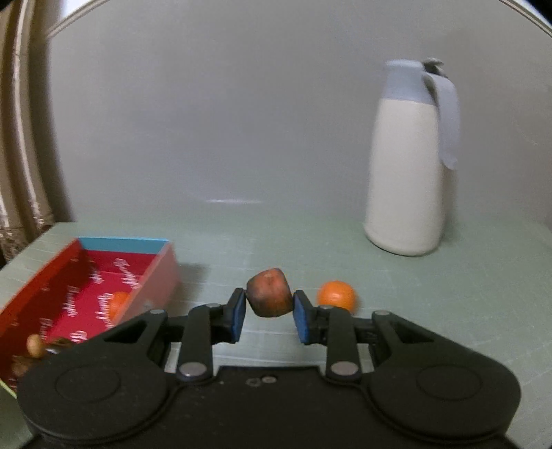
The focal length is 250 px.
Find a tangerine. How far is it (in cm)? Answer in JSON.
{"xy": [336, 296], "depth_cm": 22.5}
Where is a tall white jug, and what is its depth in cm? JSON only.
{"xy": [407, 162], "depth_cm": 27.0}
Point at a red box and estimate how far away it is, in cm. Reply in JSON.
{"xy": [152, 276], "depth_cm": 22.4}
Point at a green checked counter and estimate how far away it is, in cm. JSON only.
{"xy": [449, 294], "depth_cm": 24.7}
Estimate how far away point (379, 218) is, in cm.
33.0
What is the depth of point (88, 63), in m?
0.354
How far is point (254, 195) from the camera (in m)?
0.456
